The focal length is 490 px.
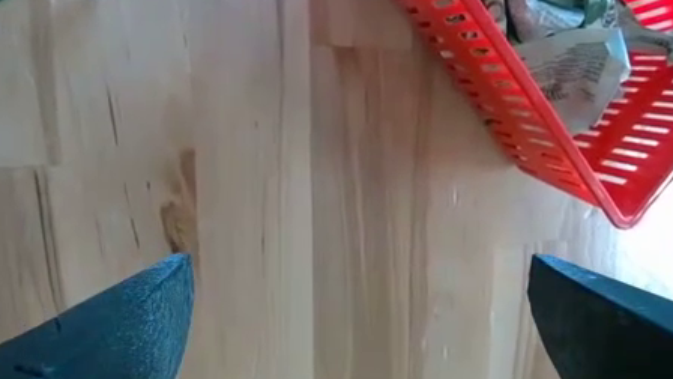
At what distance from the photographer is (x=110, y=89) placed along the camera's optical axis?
0.532ft

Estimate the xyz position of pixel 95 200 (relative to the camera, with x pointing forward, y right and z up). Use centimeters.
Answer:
(16.5, -8.3, -0.4)

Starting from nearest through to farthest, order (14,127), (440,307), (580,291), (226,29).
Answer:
(580,291) → (14,127) → (226,29) → (440,307)

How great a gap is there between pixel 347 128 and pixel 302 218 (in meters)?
0.040

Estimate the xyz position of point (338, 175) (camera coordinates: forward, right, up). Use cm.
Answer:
(19.6, 0.1, 0.6)

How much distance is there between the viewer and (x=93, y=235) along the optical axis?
166 millimetres

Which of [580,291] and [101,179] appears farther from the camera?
[101,179]

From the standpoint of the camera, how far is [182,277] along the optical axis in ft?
0.321

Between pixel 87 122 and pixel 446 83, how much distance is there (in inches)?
5.54

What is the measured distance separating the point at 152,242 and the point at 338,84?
0.302 ft

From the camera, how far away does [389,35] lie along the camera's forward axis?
19.6 cm

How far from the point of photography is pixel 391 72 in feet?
0.650

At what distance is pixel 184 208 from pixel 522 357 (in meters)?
0.178

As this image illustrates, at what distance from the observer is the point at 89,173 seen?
16.3cm

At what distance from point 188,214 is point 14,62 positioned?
0.244ft

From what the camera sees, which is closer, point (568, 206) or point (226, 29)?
point (226, 29)

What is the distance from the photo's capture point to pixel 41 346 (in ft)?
0.210

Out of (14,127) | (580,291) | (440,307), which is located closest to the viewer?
(580,291)

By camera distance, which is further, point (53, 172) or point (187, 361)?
point (187, 361)

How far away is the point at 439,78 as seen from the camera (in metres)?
0.206

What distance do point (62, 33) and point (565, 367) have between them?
0.557ft

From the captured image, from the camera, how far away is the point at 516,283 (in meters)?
0.234

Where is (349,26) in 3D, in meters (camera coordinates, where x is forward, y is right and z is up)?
(0.190, 0.005, 0.064)
